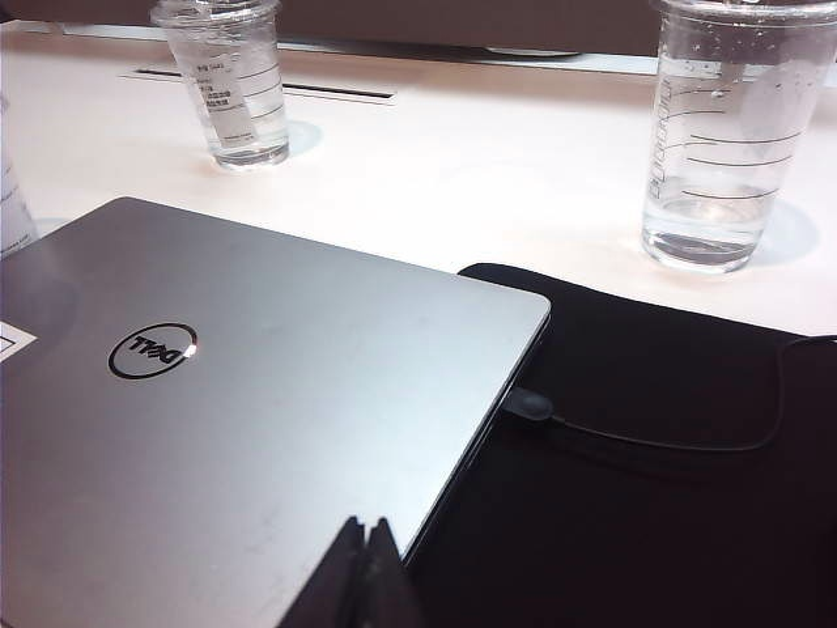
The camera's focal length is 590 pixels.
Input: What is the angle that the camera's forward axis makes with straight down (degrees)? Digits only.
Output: 52
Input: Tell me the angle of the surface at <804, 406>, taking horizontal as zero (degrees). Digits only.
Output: 1
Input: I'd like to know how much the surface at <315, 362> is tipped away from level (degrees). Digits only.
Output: 0
